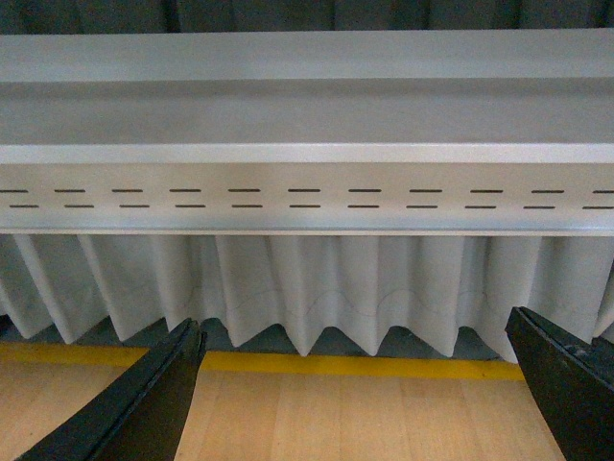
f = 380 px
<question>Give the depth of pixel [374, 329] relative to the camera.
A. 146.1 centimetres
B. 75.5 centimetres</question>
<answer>B.</answer>
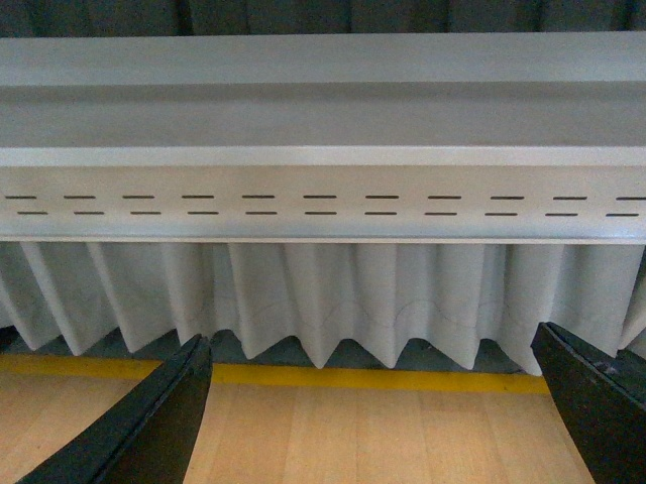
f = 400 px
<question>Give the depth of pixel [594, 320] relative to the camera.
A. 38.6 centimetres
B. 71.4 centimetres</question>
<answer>B.</answer>
